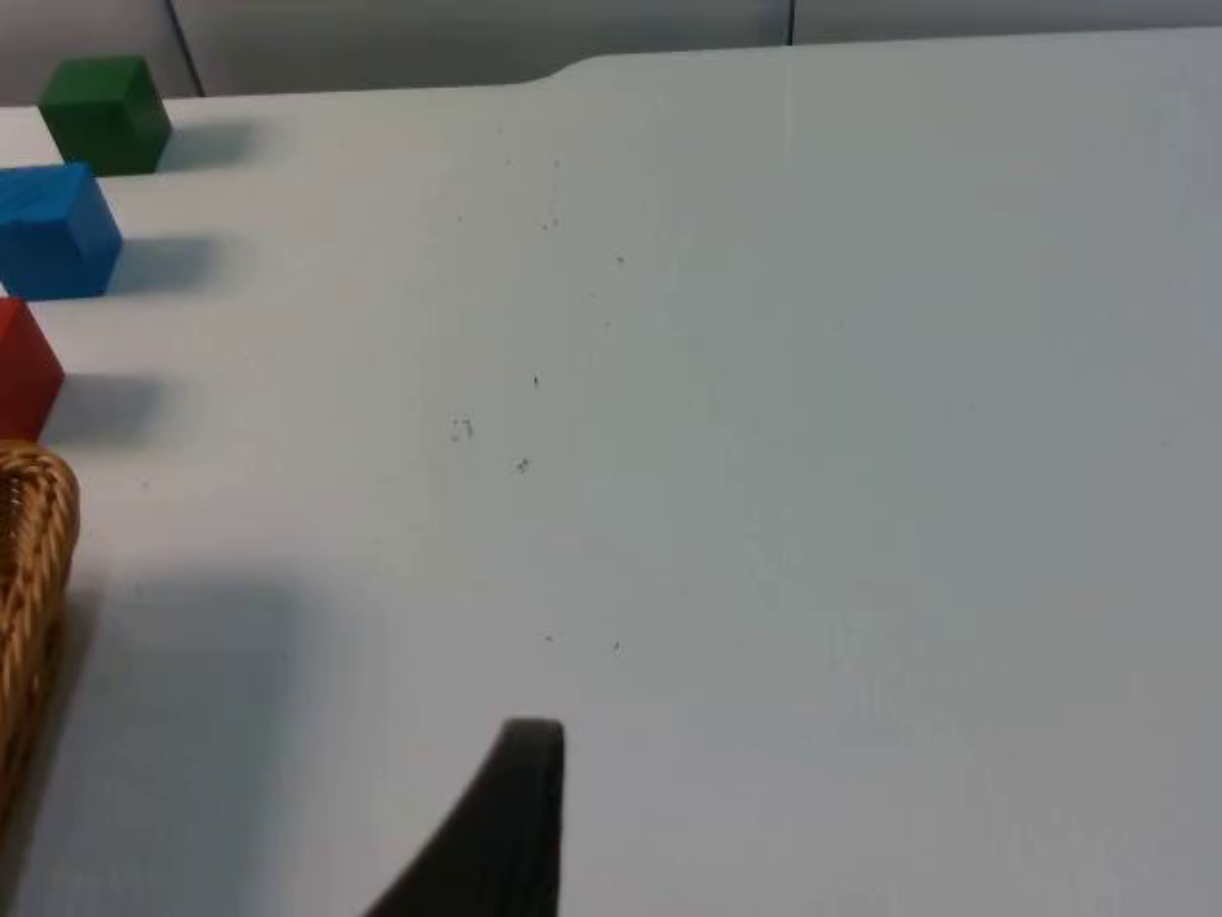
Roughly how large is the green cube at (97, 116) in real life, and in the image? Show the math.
Actual size ≈ 6.7 cm
Opposite edges: (45, 119), (165, 113)
Size in the image = √((165 − 45)² + (119 − 113)²) = 120 px
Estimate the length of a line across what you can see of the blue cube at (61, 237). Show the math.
Actual size ≈ 6.8 cm
Opposite edges: (61, 167), (61, 298)
Size in the image = 298 − 167 = 131 px
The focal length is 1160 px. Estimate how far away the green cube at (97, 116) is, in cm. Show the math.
Distance from the camera = focal length × actual size ÷ size in the image = 1160 × 6.7 ÷ 120 = 64.8 cm
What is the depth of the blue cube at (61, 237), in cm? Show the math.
Distance from the camera = focal length × actual size ÷ size in the image = 1160 × 6.8 ÷ 131 = 60.2 cm
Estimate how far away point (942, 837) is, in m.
0.40
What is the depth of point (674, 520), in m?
0.49
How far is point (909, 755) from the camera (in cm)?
41.7
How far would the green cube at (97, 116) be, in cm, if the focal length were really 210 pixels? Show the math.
Distance from the camera = focal length × actual size ÷ size in the image = 210 × 6.7 ÷ 120 = 11.7 cm
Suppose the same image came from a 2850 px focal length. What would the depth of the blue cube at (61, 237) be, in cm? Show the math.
Distance from the camera = focal length × actual size ÷ size in the image = 2850 × 6.8 ÷ 131 = 147.9 cm
